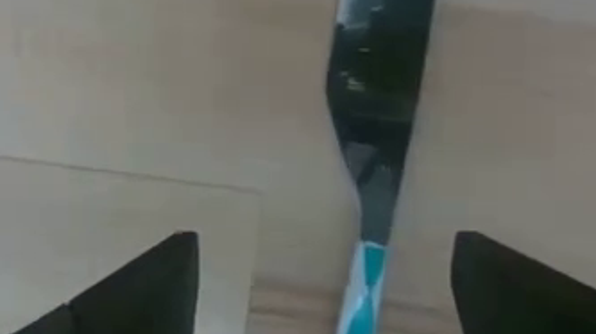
What's the distance from the claw tips to the knife located at column 367, row 215 in cm? Use a full sentence.
Answer: The knife located at column 367, row 215 sits 2.1 cm from the gripper's fingertips.
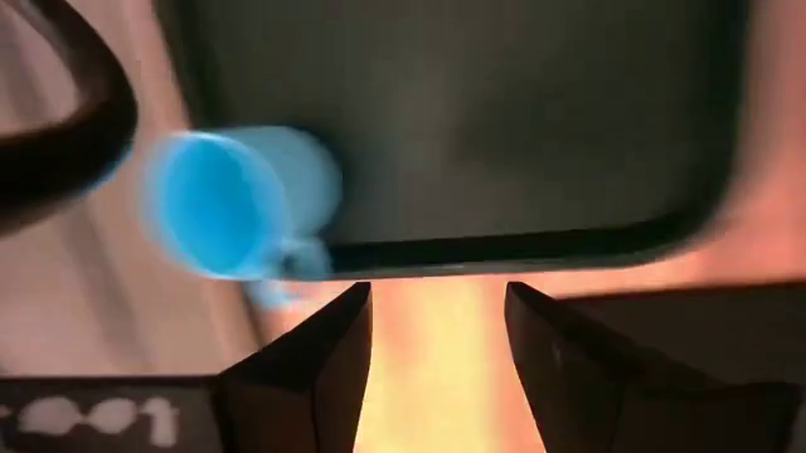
What's the distance from the claw tips to the blue cup located at column 233, row 203 in cm? Use a full sentence.
Answer: The blue cup located at column 233, row 203 sits 20.7 cm from the gripper's fingertips.
